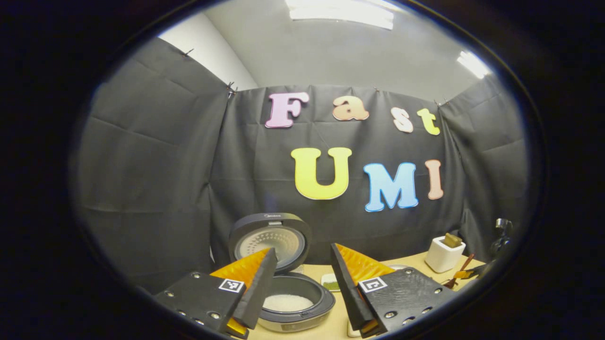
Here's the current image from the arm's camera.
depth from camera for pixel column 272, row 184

841 millimeters.

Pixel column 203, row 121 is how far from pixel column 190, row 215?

685 millimeters.

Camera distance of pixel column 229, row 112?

986 millimeters.

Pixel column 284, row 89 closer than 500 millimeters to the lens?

No.

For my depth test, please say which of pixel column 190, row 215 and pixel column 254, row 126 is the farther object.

Pixel column 254, row 126.

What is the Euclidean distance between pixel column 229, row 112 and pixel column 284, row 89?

496 millimeters.

